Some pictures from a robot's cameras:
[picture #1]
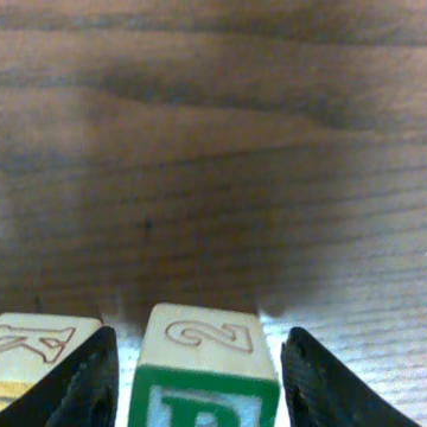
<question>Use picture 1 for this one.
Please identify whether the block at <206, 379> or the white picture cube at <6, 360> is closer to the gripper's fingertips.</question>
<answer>The block</answer>
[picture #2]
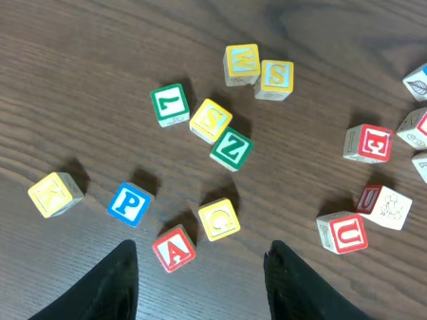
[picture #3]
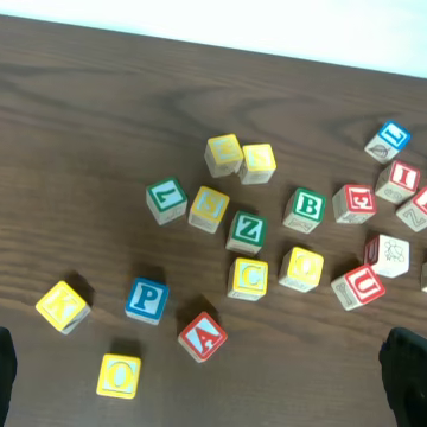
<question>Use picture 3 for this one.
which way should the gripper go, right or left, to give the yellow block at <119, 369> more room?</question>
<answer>Right</answer>
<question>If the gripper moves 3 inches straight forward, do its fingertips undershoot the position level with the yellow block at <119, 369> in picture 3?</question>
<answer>Yep</answer>
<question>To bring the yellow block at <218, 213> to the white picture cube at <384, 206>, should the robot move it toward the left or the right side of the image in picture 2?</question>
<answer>Right</answer>
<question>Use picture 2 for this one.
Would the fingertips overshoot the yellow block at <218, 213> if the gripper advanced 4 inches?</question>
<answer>Nope</answer>
